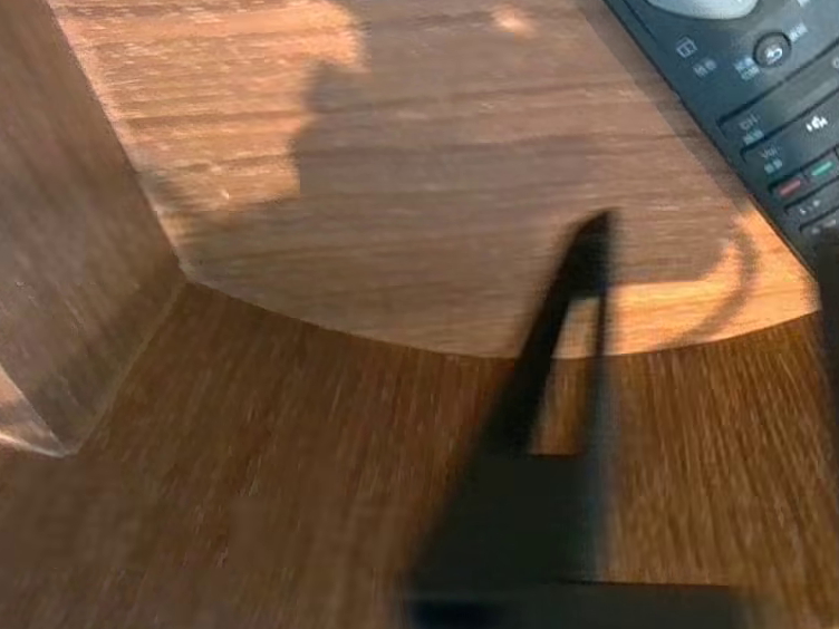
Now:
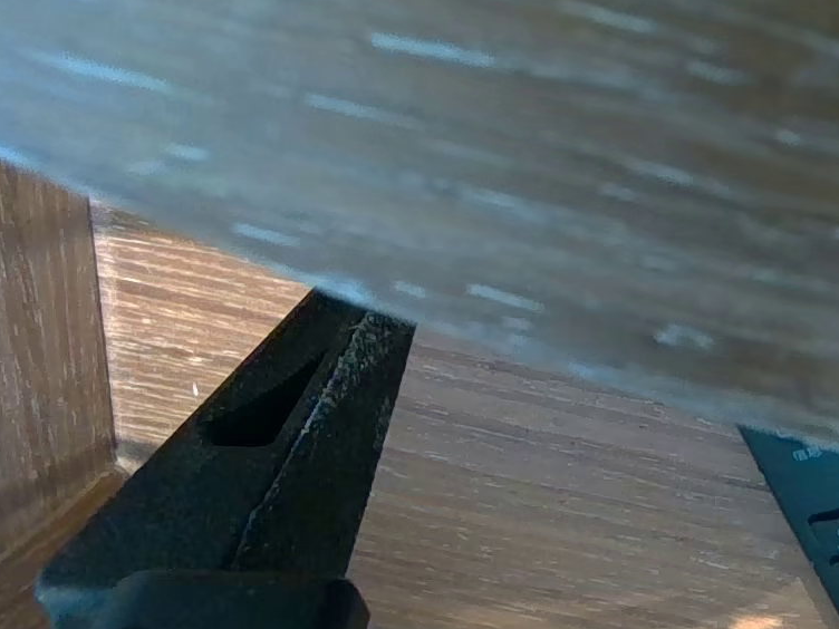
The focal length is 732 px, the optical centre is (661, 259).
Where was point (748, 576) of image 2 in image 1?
[694, 210]
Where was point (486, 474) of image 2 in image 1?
[476, 190]
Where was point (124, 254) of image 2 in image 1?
[123, 95]
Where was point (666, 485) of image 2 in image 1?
[613, 156]
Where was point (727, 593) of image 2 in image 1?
[682, 229]
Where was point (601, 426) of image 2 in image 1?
[550, 122]
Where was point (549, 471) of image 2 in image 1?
[522, 172]
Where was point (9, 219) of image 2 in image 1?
[29, 75]
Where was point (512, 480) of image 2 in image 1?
[497, 189]
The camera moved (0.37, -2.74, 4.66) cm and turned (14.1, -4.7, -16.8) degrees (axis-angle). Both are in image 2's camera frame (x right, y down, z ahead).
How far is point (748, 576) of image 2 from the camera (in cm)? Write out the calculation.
Same point in image 1: (694, 210)
Lens distortion: small
Corrected for the turn = (694, 210) rotated by (-14.1, 4.7, 16.8) degrees = (741, 410)
Parallax in y = 410 − 576 = -166 px
Pixels from centre = 410 − 259 = 151 px
Depth = (focal length × move down − pixels from centre × move ahead) ÷ parallax = (732 × (-2.74) − 151 × 4.66) ÷ (-166) = (-2005.68 − 703.66) ÷ (-166) = -2709.34 ÷ (-166) = 16.3 cm
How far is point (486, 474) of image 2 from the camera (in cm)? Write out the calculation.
Same point in image 1: (476, 190)
Lens distortion: small
Corrected for the turn = (476, 190) rotated by (-14.1, 4.7, 16.8) degrees = (539, 327)
Parallax in y = 327 − 474 = -147 px
Pixels from centre = 327 − 259 = 68 px
Depth = (focal length × move down − pixels from centre × move ahead) ÷ parallax = (732 × (-2.74) − 68 × 4.66) ÷ (-147) = (-2005.68 − 316.88) ÷ (-147) = -2322.56 ÷ (-147) = 15.8 cm
